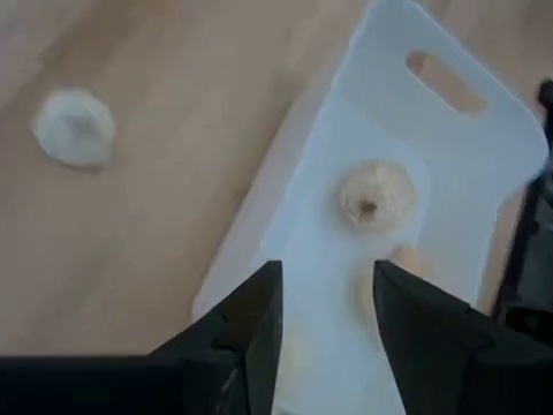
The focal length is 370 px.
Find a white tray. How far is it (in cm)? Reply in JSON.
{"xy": [369, 114], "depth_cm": 25.5}
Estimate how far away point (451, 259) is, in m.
0.23
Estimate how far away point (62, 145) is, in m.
0.17
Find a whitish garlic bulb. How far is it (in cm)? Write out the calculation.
Position in the image: (377, 191)
Edge pixels: (362, 165), (395, 230)
Size in pixels = √((395 − 362)² + (230 − 165)²) = 73 px
Real size ≈ 4.3 cm
Distance from the camera = focal length × real size / size in pixels = 370 × 4.3 / 73 = 21.8 cm
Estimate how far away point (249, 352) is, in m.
0.06
